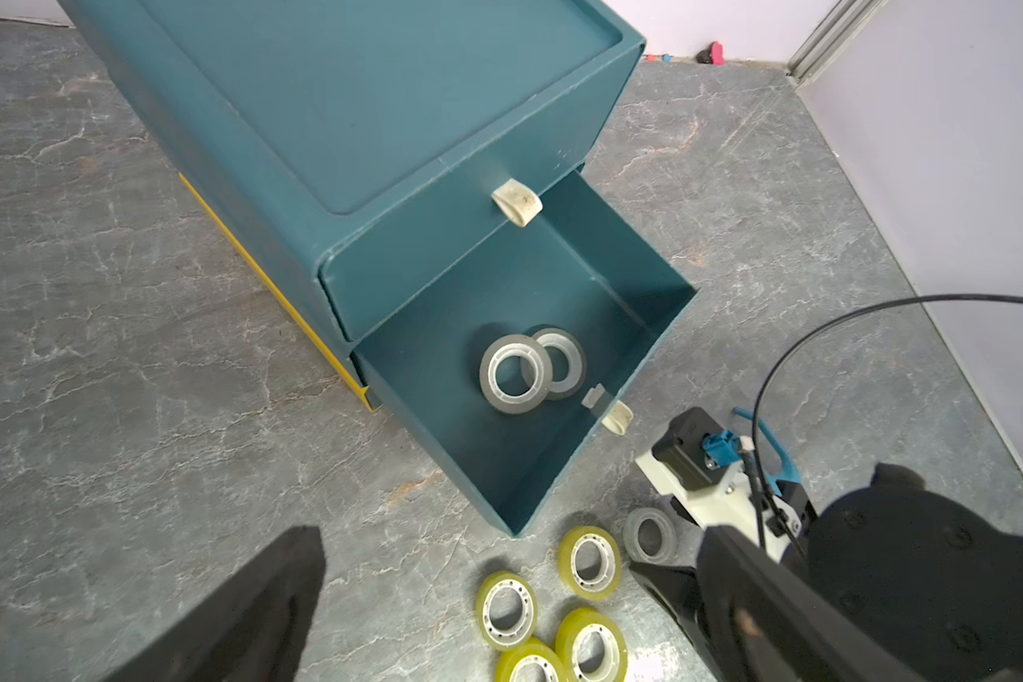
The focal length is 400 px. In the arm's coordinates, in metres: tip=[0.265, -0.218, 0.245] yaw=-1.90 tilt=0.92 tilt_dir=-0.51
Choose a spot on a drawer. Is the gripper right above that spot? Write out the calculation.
Drawer: pixel (571, 272)
Spot straight below the gripper: (431, 527)
Offset right in the image ≈ 0.093 m
Offset up in the image ≈ 0.172 m
Image right, in the arm's axes = (cos(yaw), sin(yaw)) = (cos(-1.90), sin(-1.90)) = (-0.323, -0.946)
Image up, in the arm's axes = (-sin(yaw), cos(yaw)) = (0.946, -0.323)
Move = offset right × image right + offset up × image up = 0.093 × (-0.323, -0.946) + 0.172 × (0.946, -0.323) = (0.133, -0.144) m
New position = tip + move = (0.265, -0.218) + (0.133, -0.144) = (0.398, -0.362) m
Length of the move = √(0.133² + (-0.144)²) = 0.196 m
Lined up (within 0.02 m)? 0.196 ≥ 0.02, so no
